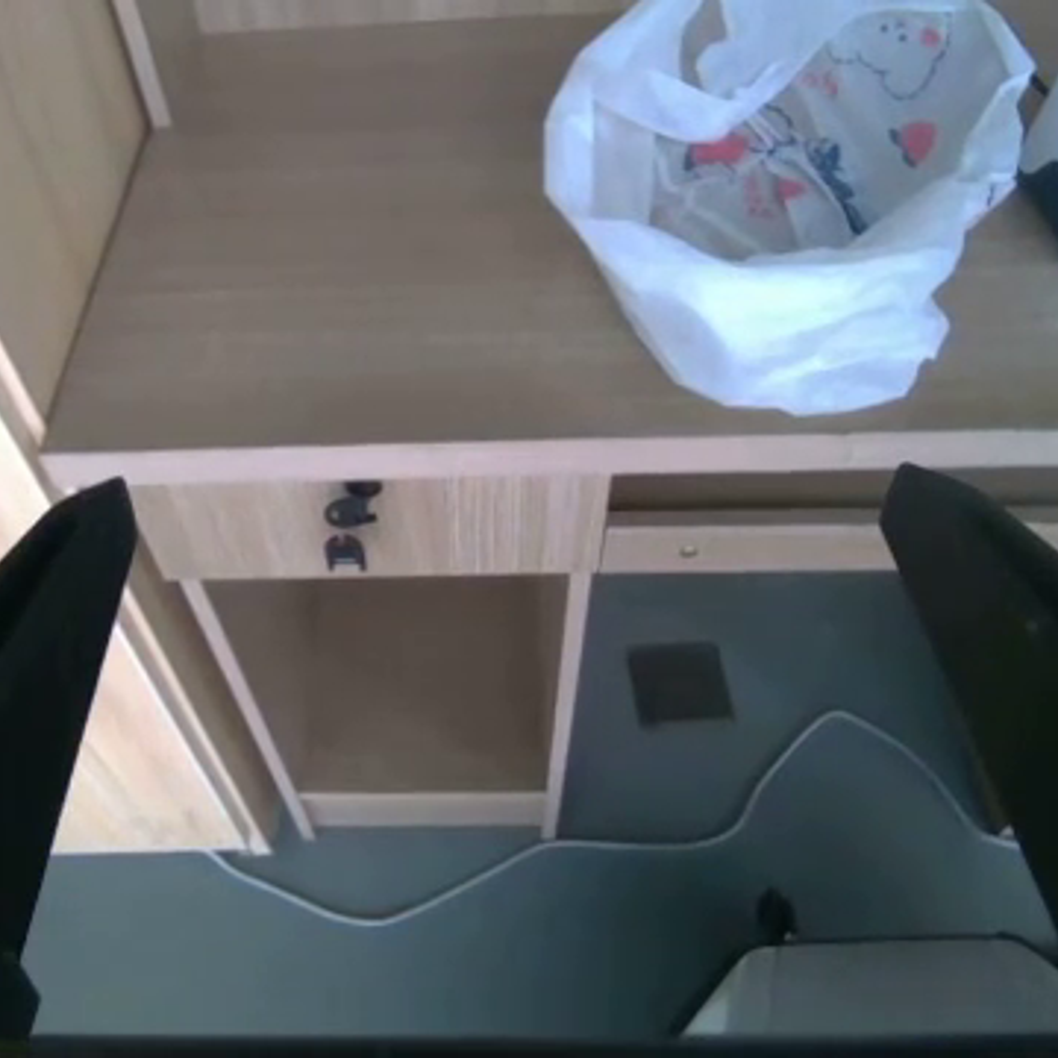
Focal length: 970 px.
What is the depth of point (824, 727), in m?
1.132
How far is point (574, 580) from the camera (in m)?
0.672
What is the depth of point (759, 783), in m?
1.099
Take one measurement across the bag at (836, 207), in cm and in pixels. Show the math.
Physical size ≈ 23.1 cm
Opposite edges: (556, 207), (991, 207)
Size in pixels = 991 − 556 = 435 px
